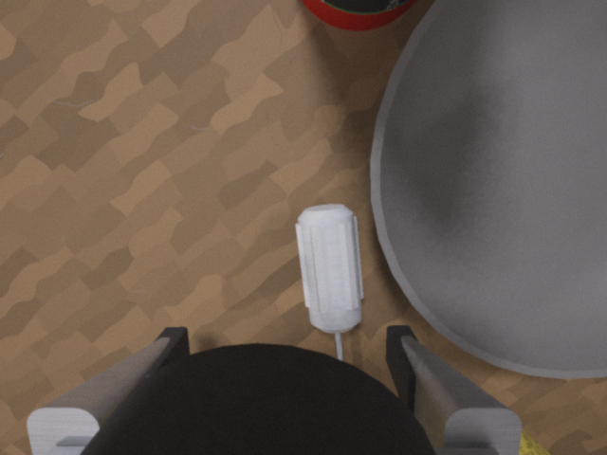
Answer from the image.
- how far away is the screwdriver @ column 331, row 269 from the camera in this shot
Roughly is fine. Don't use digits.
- Twelve centimetres
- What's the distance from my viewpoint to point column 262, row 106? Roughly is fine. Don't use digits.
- Thirteen centimetres
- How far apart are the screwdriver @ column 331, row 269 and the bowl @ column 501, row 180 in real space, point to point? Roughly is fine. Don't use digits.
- Seven centimetres
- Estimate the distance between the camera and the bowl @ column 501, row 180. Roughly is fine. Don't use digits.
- Thirteen centimetres
